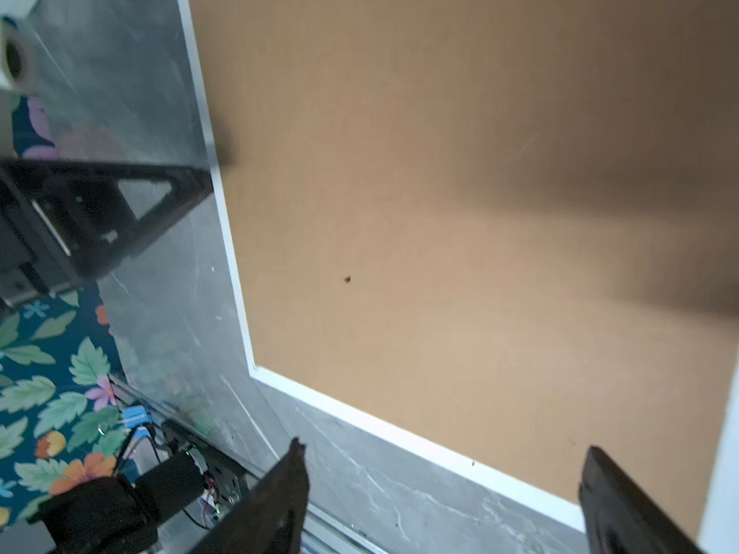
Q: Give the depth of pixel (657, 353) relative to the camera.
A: Estimated at 0.120m.
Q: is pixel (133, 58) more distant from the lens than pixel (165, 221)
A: yes
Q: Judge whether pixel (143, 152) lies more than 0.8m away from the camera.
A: no
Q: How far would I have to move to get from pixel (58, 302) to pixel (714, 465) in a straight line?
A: They're about 0.865m apart.
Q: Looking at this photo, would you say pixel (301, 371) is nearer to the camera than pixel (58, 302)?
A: yes
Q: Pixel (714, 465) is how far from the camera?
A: Close to 0.114m.
